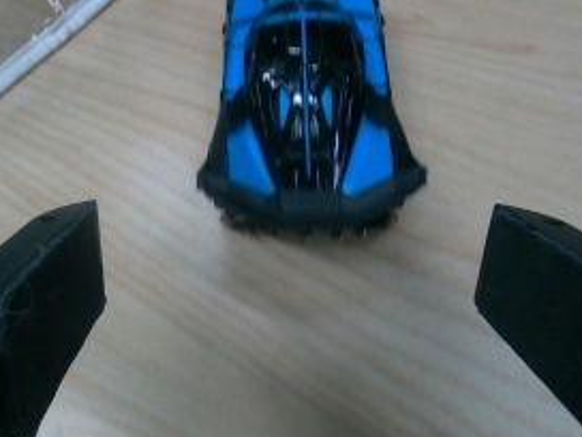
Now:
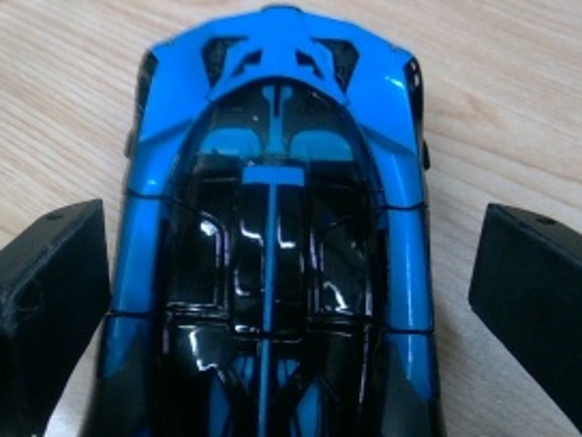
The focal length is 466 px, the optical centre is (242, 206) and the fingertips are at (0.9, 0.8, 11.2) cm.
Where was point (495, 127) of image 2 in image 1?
[430, 26]
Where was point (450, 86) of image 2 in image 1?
[402, 10]
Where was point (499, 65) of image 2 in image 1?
out of view
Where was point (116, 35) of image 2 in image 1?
[201, 2]
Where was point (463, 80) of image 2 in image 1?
[410, 6]
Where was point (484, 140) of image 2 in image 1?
[424, 32]
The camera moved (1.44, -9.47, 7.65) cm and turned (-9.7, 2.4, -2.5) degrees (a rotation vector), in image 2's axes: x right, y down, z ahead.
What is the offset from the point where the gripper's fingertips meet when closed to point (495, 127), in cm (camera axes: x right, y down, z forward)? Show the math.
Same point in image 1: (430, 26)
Lens distortion: small
Corrected for the turn = (430, 26) rotated by (9.7, -2.4, 2.5) degrees = (432, -59)
Shift in y = -59 - 127 = -186 px
Pixels from centre = -59 - 206 = -265 px
Depth = (focal length × move down - pixels from centre × move ahead) / shift = (466 × (-9.47) - (-265) × 7.65) / (-186) = (-4413.02 - (-2027.25)) / (-186) = -2385.77 / (-186) = 12.8 cm
Right of the camera = (x - centre x) × depth / focal length = (495 - 242) × 12.8 / 466 = 6.9 cm
Down from the camera = (y - centre y) × depth / focal length = (127 - 206) × 12.8 / 466 = -2.2 cm
Offset = (right, down, depth) - fingertips = (6.9, -2.2, 12.8) - (0.9, 0.8, 11.2) = (6.0, -3.0, 1.6) cm
Between the fingers? no
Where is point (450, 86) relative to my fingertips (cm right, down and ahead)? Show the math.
Same point in image 1: (402, 10)
Lens distortion: small
Corrected for the turn = (402, 10) rotated by (9.7, -2.4, 2.5) degrees = (405, -80)
Shift in y = -80 - 86 = -166 px
Pixels from centre = -80 - 206 = -286 px
Depth = (focal length × move down - pixels from centre × move ahead) / shift = (466 × (-9.47) - (-286) × 7.65) / (-166) = (-4413.02 - (-2187.9)) / (-166) = -2225.12 / (-166) = 13.4 cm
Right of the camera = (x - centre x) × depth / focal length = (450 - 242) × 13.4 / 466 = 6.0 cm
Down from the camera = (y - centre y) × depth / focal length = (86 - 206) × 13.4 / 466 = -3.5 cm
Offset = (right, down, depth) - fingertips = (6.0, -3.5, 13.4) - (0.9, 0.8, 11.2) = (5.1, -4.3, 2.2) cm
Between the fingers? no
